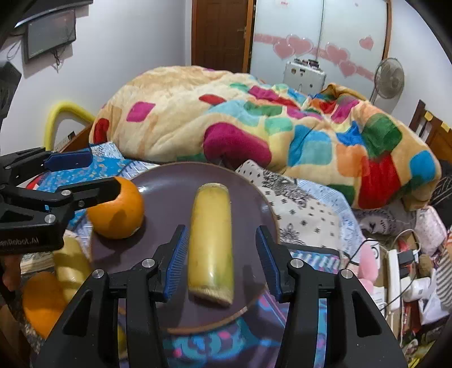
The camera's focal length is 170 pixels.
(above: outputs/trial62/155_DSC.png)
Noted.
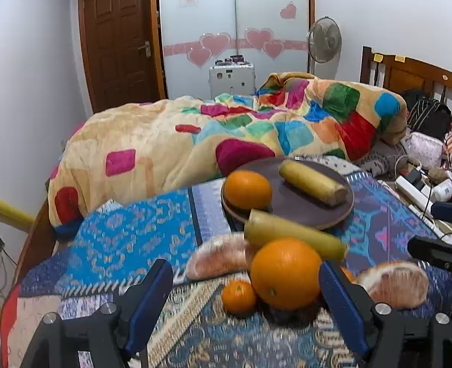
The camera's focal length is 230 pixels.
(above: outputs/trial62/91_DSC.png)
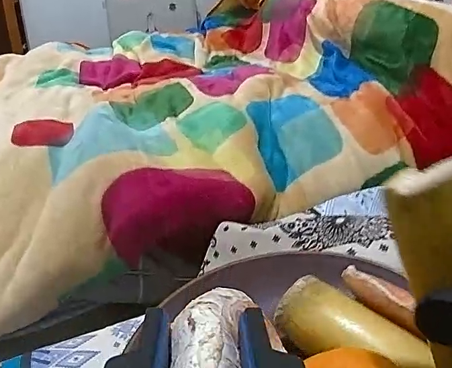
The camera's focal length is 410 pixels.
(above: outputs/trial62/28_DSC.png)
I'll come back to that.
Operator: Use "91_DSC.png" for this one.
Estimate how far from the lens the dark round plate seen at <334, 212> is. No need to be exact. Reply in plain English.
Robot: In camera coordinates, the dark round plate seen at <334, 212> has a depth of 0.28 m.
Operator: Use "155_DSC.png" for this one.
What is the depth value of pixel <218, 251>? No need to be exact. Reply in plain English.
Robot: Pixel <218, 251> sits 0.13 m from the camera.
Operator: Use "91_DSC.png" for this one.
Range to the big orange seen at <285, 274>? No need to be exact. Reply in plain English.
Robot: The estimated depth of the big orange seen at <285, 274> from the camera is 0.16 m.
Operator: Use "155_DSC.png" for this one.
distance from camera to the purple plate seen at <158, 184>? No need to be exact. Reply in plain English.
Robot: The distance between the lens and the purple plate seen at <158, 184> is 0.21 m.
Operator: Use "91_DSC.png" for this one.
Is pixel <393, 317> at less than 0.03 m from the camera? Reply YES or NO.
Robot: NO
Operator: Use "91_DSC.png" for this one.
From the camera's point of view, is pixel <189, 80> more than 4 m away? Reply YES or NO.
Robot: NO
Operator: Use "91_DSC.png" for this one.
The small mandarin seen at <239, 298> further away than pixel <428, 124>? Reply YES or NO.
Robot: NO
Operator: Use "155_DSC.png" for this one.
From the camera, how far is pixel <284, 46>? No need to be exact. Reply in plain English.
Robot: From the look of it, pixel <284, 46> is 1.25 m from the camera.
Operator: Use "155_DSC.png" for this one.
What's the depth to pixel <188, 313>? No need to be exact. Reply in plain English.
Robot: Pixel <188, 313> appears at a camera distance of 0.11 m.
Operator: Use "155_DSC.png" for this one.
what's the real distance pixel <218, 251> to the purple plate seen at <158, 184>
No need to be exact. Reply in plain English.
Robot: The vector from pixel <218, 251> to the purple plate seen at <158, 184> has a length of 0.12 m.
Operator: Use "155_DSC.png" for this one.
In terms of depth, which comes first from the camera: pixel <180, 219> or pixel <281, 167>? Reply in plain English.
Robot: Looking at pixel <180, 219> and pixel <281, 167>, the camera sits closer to pixel <180, 219>.
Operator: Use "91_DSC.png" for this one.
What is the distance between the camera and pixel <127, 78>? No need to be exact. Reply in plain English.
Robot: From the lens, pixel <127, 78> is about 2.25 m away.
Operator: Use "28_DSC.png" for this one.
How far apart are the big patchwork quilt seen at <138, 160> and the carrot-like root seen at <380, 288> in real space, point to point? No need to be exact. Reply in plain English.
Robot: A straight line from the big patchwork quilt seen at <138, 160> to the carrot-like root seen at <380, 288> would be 0.27 m long.
